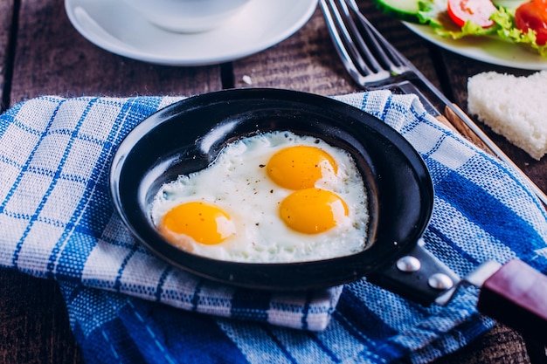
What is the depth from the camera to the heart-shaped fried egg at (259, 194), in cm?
52.2
